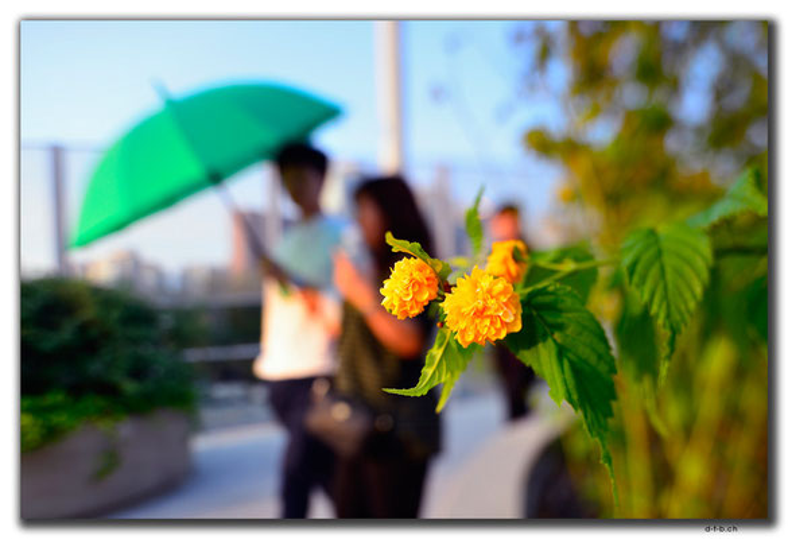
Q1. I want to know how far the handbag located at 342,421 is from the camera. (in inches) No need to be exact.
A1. 98

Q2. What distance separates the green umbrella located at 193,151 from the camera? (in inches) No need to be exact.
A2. 104

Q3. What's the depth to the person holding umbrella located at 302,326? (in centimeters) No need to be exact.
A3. 278

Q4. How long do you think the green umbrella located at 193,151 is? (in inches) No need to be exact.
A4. 40

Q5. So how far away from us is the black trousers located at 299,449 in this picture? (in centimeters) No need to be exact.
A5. 278

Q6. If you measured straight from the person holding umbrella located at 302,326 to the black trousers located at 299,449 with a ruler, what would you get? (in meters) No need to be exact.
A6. 0.47

